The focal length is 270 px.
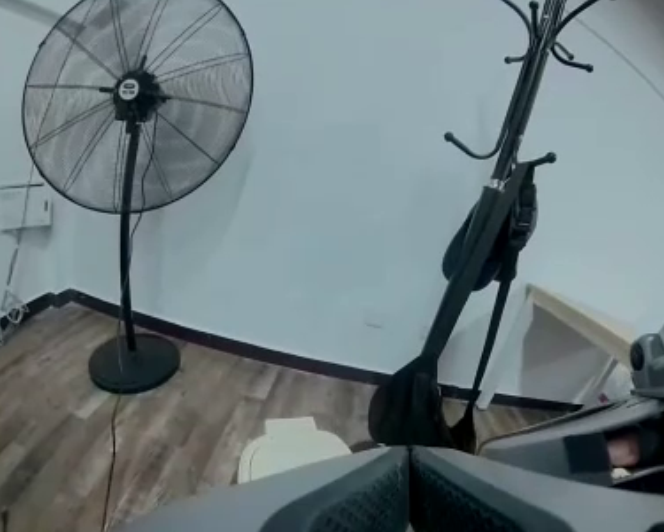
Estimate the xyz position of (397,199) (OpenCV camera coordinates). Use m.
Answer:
(0.277, -0.299, 1.166)

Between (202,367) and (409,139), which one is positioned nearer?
(409,139)

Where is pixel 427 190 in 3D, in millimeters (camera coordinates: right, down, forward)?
(408, -347, 1141)

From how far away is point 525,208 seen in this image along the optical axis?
507 mm

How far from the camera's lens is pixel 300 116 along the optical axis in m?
1.148

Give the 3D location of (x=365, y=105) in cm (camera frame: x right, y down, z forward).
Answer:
(11.2, -69.3, 110.8)

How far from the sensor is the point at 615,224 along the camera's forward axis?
1.034m

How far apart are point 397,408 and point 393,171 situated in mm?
959

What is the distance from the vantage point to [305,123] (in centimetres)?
115.1

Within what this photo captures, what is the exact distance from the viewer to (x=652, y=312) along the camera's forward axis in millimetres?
1066

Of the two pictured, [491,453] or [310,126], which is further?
[310,126]

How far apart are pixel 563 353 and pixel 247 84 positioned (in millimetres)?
2212

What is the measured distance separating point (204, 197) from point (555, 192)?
170.3 cm

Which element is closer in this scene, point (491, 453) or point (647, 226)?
point (491, 453)

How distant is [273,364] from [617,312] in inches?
87.08

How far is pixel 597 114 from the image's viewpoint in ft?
3.120

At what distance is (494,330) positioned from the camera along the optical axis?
23.07 inches

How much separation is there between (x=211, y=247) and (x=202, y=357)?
0.545 metres

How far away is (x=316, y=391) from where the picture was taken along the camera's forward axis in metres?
1.242

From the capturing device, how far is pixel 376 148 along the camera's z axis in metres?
1.137

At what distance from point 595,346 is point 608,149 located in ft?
4.281
